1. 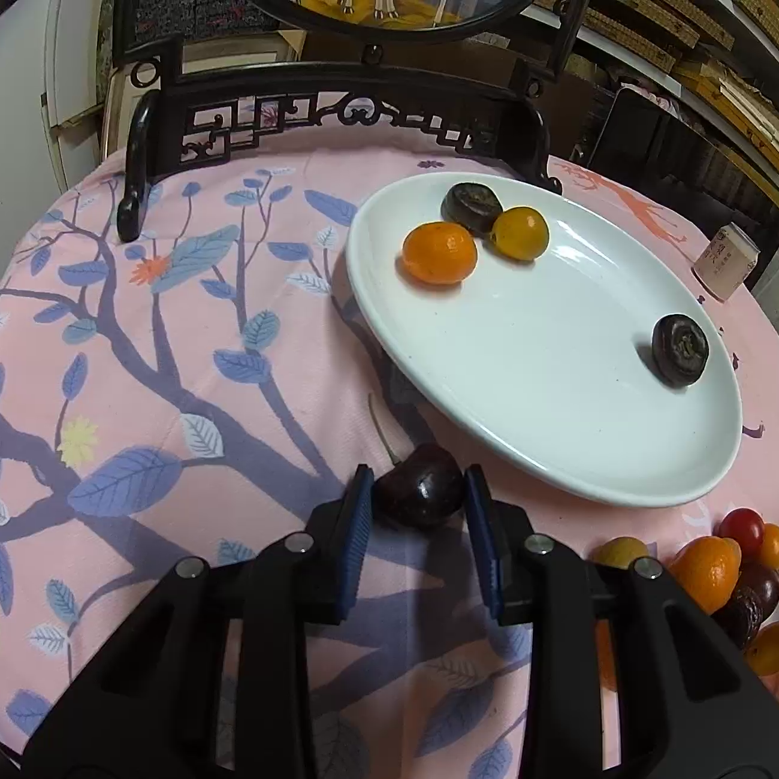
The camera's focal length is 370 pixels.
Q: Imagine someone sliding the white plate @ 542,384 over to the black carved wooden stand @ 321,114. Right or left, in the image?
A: left
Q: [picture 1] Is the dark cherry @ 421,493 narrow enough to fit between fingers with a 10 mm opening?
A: no
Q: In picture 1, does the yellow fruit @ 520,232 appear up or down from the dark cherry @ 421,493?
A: up
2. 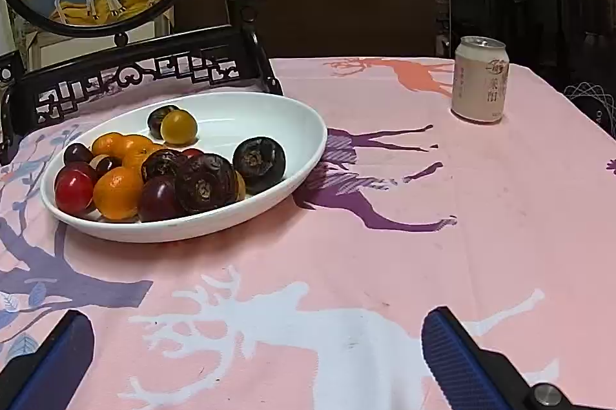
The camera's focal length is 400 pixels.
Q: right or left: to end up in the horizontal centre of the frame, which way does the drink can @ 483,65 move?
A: left
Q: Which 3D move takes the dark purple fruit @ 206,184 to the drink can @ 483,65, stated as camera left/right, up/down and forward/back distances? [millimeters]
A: right by 269 mm / up by 133 mm / forward by 111 mm
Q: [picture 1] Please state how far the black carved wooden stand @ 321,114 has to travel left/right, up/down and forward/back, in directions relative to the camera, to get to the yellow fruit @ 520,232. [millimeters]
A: right by 143 mm / down by 129 mm / back by 32 mm
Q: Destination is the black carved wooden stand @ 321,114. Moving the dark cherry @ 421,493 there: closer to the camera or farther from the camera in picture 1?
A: farther
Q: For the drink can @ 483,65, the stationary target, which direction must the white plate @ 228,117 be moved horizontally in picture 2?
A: right
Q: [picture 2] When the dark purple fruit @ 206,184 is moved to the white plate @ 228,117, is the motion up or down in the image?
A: up
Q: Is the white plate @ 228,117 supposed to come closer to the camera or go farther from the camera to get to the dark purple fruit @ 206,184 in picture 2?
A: closer
